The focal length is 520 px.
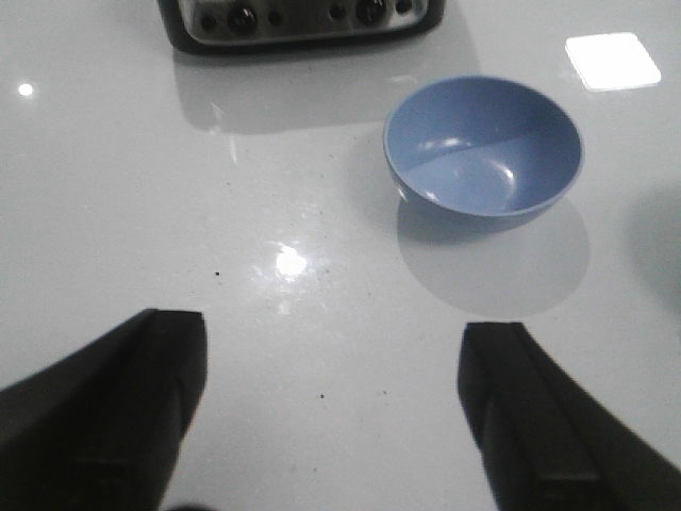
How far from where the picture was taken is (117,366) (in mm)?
89

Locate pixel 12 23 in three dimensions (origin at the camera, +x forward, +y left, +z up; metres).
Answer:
(0.556, 0.349, 0.220)

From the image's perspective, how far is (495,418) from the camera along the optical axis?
8.7cm

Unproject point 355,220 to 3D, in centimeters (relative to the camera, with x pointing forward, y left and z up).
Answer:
(39.4, -1.1, 0.8)

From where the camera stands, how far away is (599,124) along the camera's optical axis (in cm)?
44.0

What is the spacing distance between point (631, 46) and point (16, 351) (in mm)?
567

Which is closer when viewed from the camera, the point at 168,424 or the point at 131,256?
the point at 168,424

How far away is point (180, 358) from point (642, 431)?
0.998 ft

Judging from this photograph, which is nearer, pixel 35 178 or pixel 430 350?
pixel 430 350

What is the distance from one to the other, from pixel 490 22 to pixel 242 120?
0.885 feet

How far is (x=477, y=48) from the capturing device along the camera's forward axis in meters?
0.504

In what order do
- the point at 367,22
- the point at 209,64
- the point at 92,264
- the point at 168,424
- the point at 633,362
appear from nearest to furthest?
the point at 168,424 < the point at 633,362 < the point at 92,264 < the point at 367,22 < the point at 209,64

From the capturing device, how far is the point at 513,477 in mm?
78

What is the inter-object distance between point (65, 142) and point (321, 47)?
0.795ft

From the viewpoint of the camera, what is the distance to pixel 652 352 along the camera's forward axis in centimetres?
32.8

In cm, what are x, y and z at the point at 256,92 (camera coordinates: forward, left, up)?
(48.1, 7.8, 12.8)

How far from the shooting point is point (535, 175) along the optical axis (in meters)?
0.388

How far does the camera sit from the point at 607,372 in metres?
0.322

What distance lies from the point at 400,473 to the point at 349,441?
1.31 inches

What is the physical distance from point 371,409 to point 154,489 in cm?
24.8

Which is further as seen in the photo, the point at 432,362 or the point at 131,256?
the point at 131,256

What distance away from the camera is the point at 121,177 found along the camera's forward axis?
0.426m

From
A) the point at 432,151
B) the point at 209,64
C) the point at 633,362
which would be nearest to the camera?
the point at 633,362
